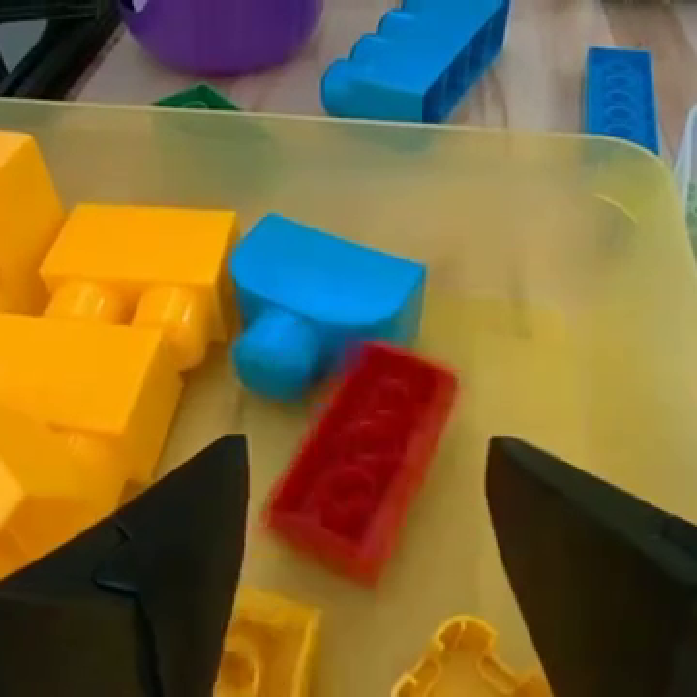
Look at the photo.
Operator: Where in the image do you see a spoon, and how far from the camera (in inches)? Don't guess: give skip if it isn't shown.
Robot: skip
Operator: Locate a blue rounded brick and estimate the distance from the camera (inches). Don't guess: give skip if it isn't shown.
Robot: x=314, y=301, 7.9 inches
Operator: Locate the flat red plastic brick and estimate the distance from the camera (inches). Don't guess: give skip if it isn't shown.
Robot: x=361, y=455, 6.9 inches
